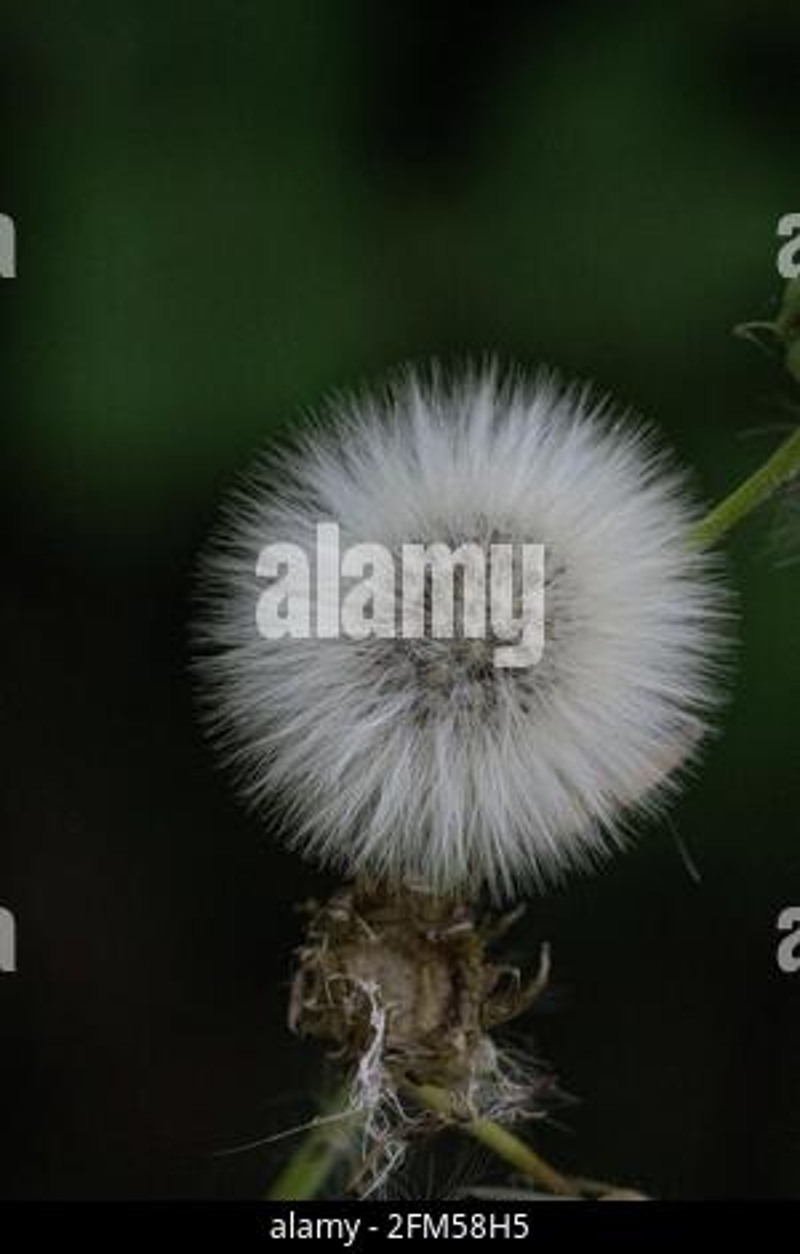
Q1. I'm wondering how far the thin green stalk near (316, 1153) is from the flower stem near (497, 1140). No need to be exact.
A1. 14 mm

Q2. Width of the white feathery seed please.
A: 28 mm
B: 92 mm
C: 51 mm
A2. A

Q3. Along the viewing direction, how far away is the white feathery seed?
A: 88 mm
B: 168 mm
A3. B

Q4. How far is the thin green stalk near (316, 1153) from me, looking through this camera?
A: 185 mm
B: 121 mm
A4. A

